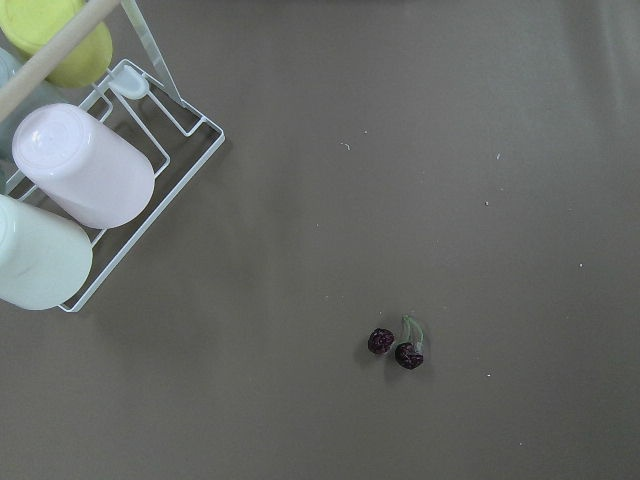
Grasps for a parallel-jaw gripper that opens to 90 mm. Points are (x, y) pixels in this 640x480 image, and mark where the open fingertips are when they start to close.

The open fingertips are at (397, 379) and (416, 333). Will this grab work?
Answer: Yes

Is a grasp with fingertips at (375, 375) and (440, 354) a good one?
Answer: Yes

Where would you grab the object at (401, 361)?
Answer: [[402, 379], [409, 332]]

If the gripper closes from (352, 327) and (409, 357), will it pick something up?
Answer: No

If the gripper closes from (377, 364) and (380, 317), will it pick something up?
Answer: Yes

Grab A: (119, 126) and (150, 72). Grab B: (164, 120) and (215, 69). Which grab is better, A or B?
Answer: A

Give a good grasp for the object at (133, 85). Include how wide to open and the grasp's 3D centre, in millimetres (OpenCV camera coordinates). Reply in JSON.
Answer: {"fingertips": [[122, 123], [160, 83]], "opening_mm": 41, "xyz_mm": [-132, -103, 344]}

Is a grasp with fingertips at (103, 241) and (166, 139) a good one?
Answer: No

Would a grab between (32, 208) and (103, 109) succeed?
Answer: Yes

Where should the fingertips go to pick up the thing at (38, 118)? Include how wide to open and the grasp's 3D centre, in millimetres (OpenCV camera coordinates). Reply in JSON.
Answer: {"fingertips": [[41, 209], [125, 123]], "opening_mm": 84, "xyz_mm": [-169, -56, 333]}

